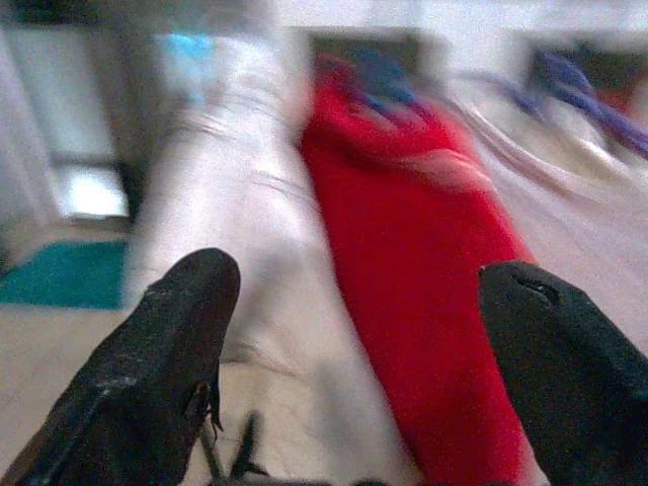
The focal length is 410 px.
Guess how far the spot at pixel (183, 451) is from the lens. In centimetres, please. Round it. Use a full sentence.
The distance between the lens and the spot at pixel (183, 451) is 7 centimeters.
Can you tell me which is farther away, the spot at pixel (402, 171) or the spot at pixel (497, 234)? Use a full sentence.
Comparing the spot at pixel (497, 234) and the spot at pixel (402, 171), the more distant object is the spot at pixel (402, 171).
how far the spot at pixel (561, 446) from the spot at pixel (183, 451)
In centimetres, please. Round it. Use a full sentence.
A straight line from the spot at pixel (561, 446) to the spot at pixel (183, 451) would be 7 centimeters long.
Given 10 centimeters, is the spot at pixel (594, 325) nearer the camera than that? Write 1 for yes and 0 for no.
1
